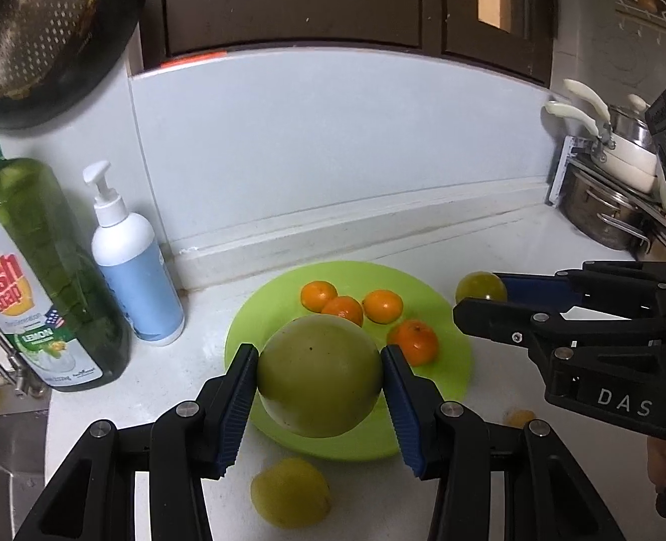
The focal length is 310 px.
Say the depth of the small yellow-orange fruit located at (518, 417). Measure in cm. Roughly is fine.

The depth is 20 centimetres.

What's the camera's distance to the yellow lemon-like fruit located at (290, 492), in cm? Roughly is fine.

Its depth is about 14 centimetres.

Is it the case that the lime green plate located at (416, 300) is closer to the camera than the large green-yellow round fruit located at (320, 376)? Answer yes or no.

No.

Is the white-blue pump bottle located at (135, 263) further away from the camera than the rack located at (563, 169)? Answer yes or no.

No.

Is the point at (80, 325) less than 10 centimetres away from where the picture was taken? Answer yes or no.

No.

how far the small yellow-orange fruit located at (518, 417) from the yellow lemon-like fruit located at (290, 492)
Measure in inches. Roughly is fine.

Around 7 inches, point to point.

